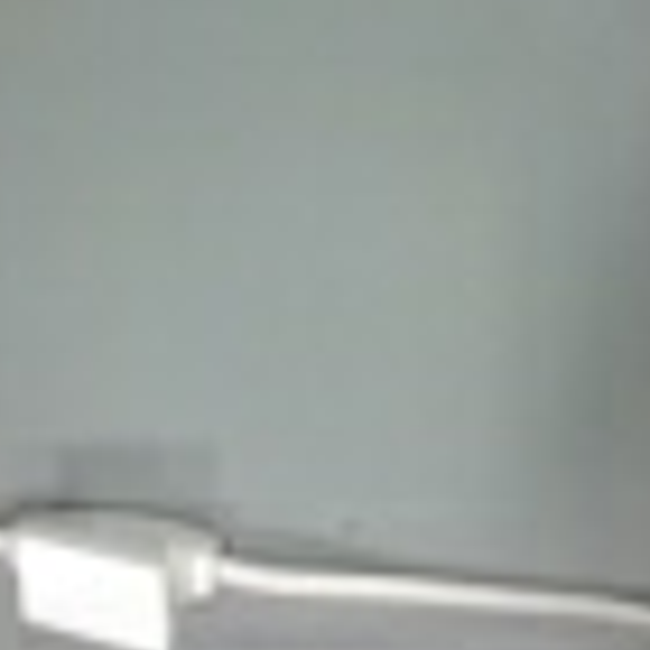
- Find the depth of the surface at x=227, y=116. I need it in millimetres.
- 341 millimeters
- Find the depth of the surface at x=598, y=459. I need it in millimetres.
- 372 millimeters
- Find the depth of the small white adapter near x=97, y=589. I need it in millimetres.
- 390 millimeters
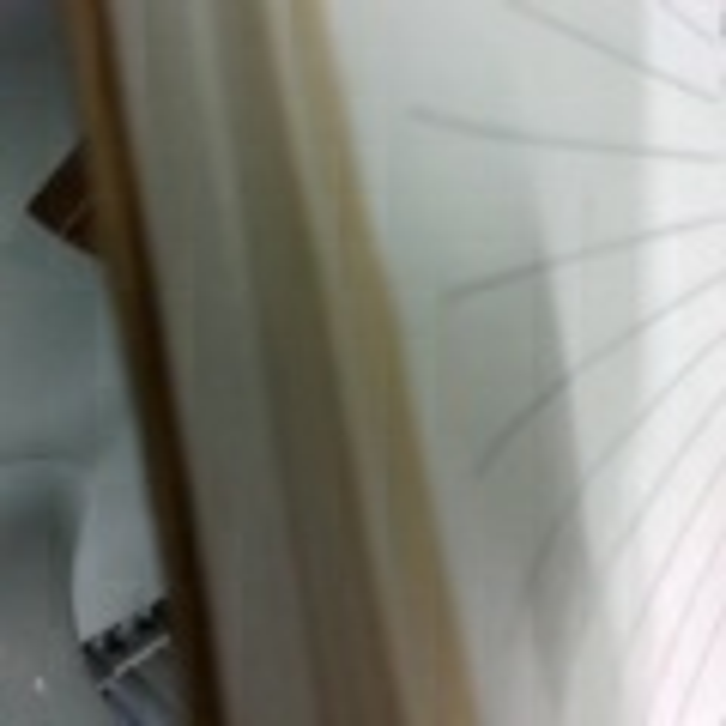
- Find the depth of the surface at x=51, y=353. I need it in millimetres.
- 281 millimeters
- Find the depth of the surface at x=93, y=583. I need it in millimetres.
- 415 millimeters
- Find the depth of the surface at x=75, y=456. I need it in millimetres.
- 328 millimeters
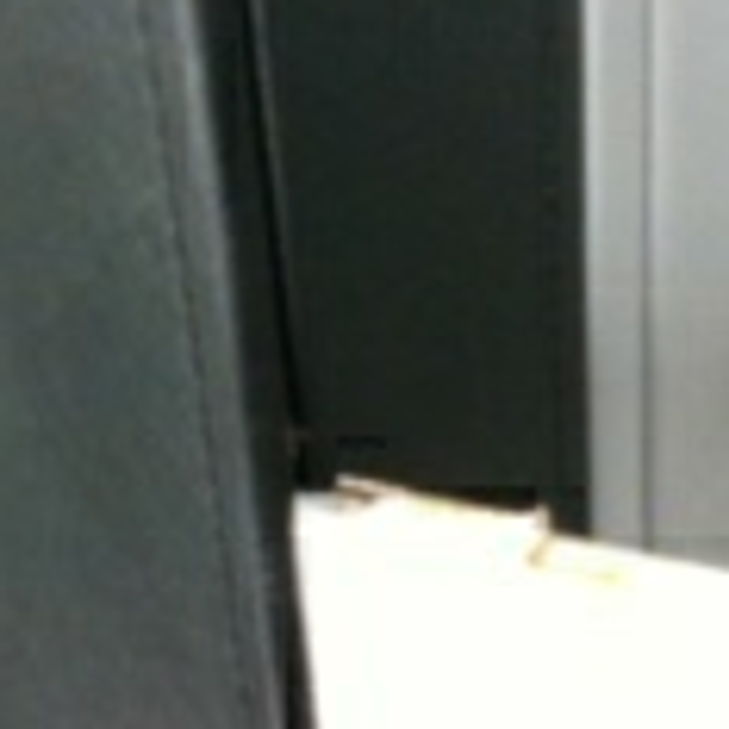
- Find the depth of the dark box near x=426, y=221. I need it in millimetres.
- 89 millimeters
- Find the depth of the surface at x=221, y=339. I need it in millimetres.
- 81 millimeters
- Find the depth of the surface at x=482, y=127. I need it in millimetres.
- 93 millimeters
